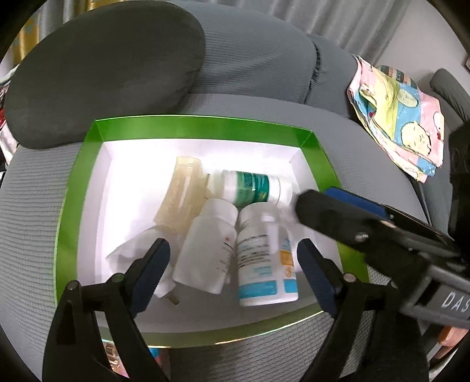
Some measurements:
Tell me how wide the blue-and-orange-labelled bottle at (264, 264) is.

Around 4.7 cm, I'd say.

Length of the straight line joining the grey sofa seat at (367, 164) and the plain white bottle at (209, 253)?

roughly 43.8 cm

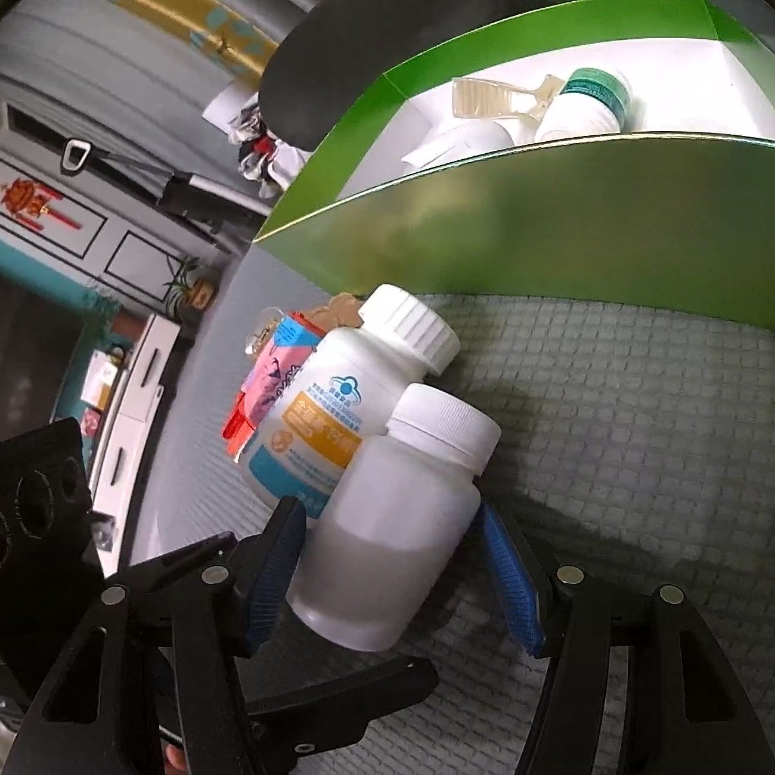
Tell me how wide the plain white bottle is.

Around 3.8 cm, I'd say.

